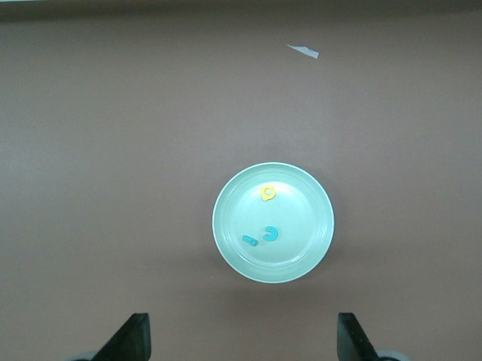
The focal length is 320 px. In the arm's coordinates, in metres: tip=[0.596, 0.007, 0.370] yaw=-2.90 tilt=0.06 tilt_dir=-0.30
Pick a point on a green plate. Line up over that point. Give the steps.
Green plate: at (272, 212)
Going straight down, the gripper lands at: (270, 223)
Gap right in the picture ≈ 0.005 m
Gap up in the picture ≈ 0.019 m
Picture right, in the arm's axes = (cos(yaw), sin(yaw)) = (cos(-2.90), sin(-2.90)) = (-0.971, -0.239)
Picture up, in the arm's axes = (-sin(yaw), cos(yaw)) = (0.239, -0.971)
Move = gap right × picture right + gap up × picture up = 0.005 × (-0.971, -0.239) + 0.019 × (0.239, -0.971) = (0.000, -0.020) m
Target = tip + move = (0.596, 0.007) + (0.000, -0.020) = (0.596, -0.013) m
Length of the move = √(0.000² + (-0.020)²) = 0.02000 m
Lined up before moving (within 0.02 m)? 0.02000 ≥ 0.02, so no
